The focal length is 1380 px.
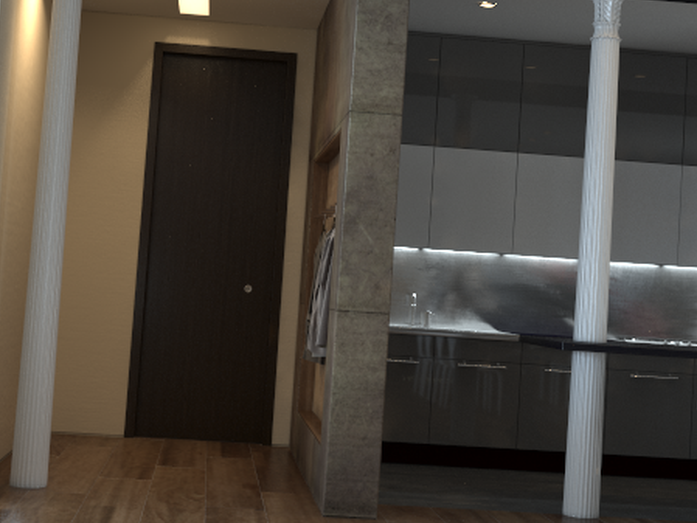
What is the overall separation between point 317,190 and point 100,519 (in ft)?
11.5

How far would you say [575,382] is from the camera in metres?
7.51

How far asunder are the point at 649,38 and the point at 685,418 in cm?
261

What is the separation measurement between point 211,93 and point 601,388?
385 cm

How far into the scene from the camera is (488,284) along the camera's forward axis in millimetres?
10103

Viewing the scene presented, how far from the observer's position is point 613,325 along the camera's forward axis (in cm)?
1020

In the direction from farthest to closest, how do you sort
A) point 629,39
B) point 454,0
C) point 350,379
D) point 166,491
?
point 629,39 → point 454,0 → point 166,491 → point 350,379

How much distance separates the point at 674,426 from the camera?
9416 mm

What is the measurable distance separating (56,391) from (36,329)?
2.57m

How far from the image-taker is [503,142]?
32.0 ft

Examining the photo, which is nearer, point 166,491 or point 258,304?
point 166,491

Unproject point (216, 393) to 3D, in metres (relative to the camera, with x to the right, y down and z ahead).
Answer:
(-0.94, 0.94, 9.86)

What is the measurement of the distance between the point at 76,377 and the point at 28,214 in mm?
1664

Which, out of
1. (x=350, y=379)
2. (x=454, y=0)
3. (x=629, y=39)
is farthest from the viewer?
(x=629, y=39)

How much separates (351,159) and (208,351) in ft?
10.8

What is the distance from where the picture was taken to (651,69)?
9.87 metres

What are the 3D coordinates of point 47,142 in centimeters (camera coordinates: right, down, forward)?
(-159, -63, 721)

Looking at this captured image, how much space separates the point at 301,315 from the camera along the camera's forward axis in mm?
9432

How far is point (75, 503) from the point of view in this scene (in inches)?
267

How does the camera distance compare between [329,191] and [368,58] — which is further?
[329,191]

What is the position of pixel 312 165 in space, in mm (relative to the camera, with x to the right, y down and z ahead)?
(-245, -659, 9388)

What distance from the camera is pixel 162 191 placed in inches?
387

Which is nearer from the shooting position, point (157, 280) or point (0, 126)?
point (0, 126)
